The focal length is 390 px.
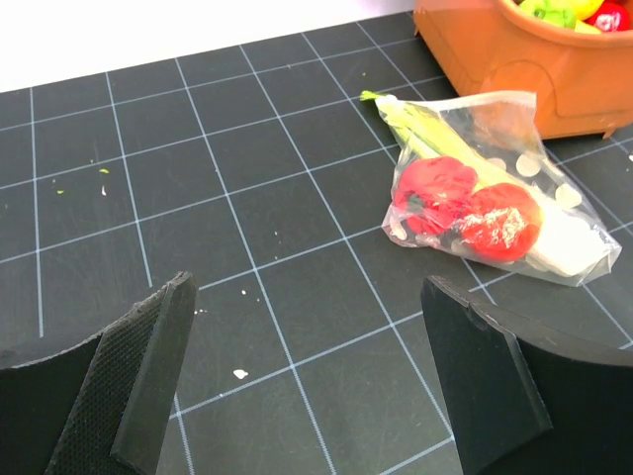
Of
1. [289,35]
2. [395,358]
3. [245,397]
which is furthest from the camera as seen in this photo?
[289,35]

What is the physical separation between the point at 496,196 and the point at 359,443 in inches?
10.30

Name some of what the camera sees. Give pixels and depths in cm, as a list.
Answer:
- bag (475, 188): 39.3 cm

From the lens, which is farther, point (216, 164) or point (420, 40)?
point (420, 40)

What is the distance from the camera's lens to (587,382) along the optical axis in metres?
0.060

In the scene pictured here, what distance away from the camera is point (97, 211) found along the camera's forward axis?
0.436 m

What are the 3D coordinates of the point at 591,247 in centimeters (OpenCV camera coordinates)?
(26.8, 0.8, 37.5)

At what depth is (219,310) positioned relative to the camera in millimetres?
378

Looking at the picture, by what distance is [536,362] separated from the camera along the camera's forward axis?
0.074 meters

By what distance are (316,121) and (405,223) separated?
0.718ft

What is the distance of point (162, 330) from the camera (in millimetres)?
117

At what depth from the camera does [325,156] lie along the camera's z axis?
496 millimetres

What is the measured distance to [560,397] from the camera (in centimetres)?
6.7

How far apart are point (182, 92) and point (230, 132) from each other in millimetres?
114

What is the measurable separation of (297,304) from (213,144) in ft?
0.810

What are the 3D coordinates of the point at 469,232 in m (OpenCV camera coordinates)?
(0.147, -0.007, 0.375)

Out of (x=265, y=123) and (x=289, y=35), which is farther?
(x=289, y=35)

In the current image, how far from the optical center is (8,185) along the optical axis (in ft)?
1.482
